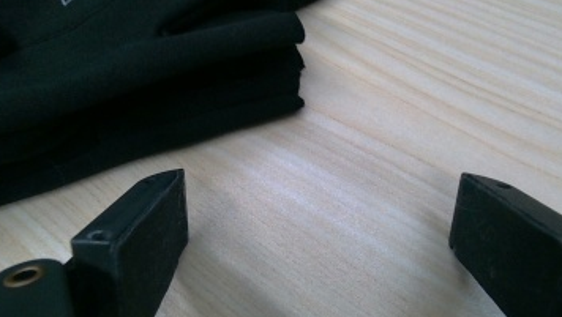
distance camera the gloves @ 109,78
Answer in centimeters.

I'd estimate 10.1 cm.

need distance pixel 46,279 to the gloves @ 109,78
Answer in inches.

Somewhere around 2.6 in.

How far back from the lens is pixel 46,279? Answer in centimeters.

Depth: 5.1 cm.

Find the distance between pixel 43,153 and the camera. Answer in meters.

0.110 m or so.

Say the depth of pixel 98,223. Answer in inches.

I'd say 2.4 in.

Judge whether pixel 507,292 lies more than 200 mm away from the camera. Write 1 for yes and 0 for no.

0

